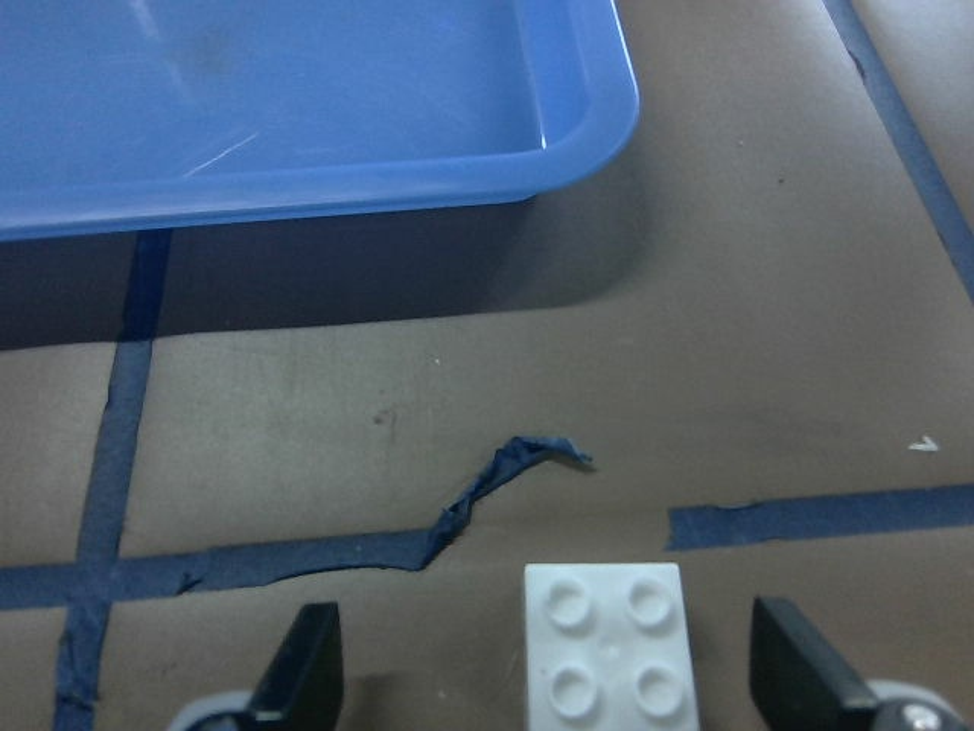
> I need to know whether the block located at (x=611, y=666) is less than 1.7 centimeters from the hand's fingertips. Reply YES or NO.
NO
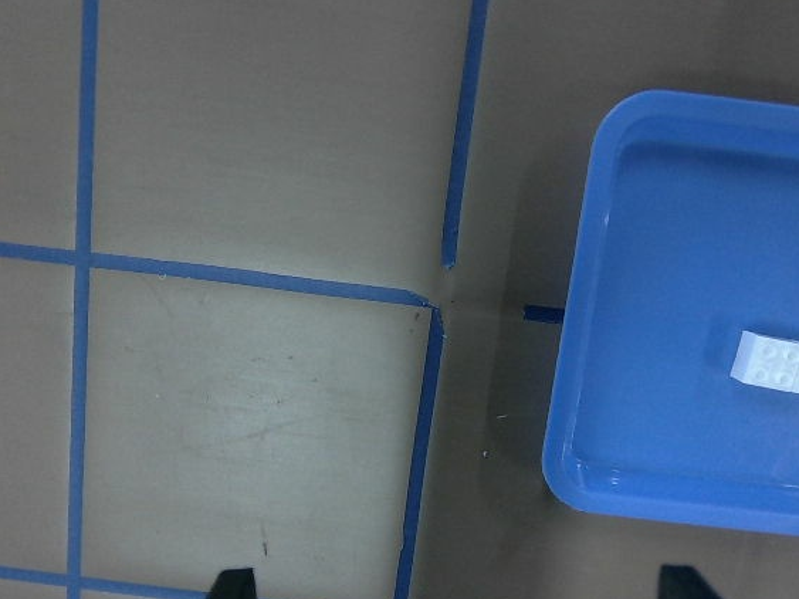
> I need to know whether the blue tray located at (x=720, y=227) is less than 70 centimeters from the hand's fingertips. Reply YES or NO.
YES
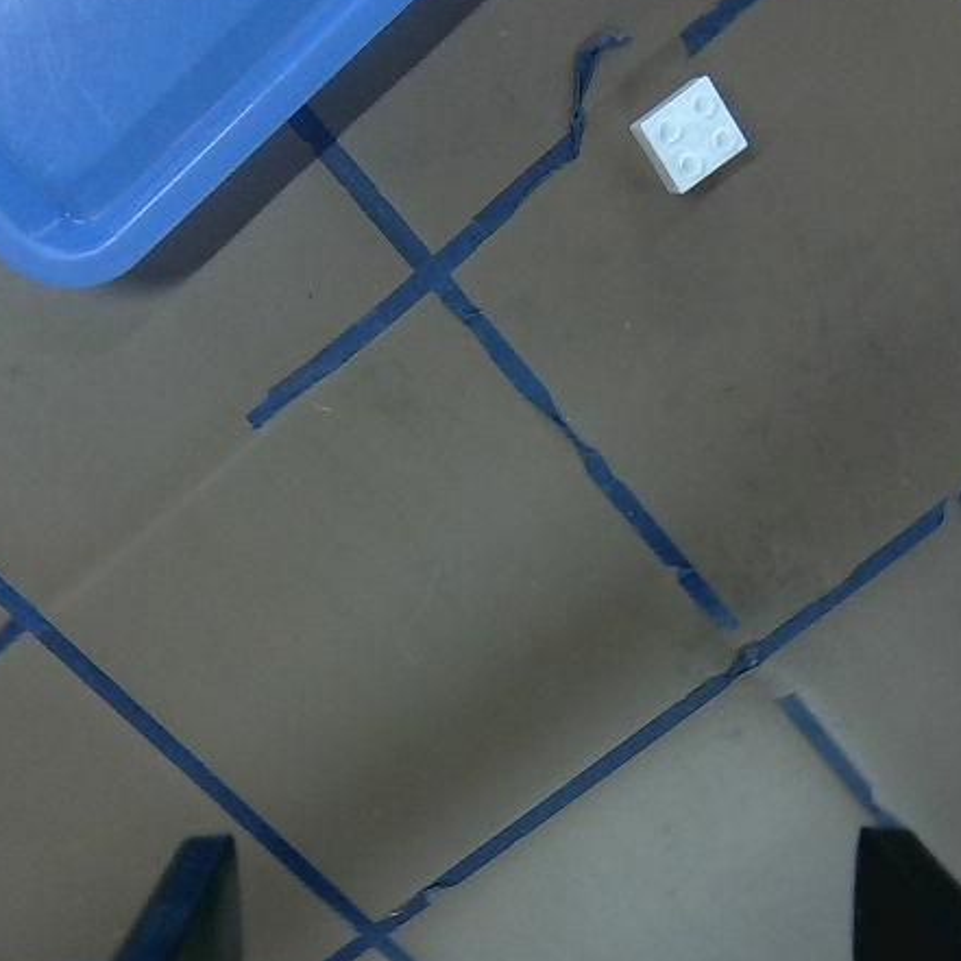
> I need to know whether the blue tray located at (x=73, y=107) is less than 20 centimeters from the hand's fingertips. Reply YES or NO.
NO
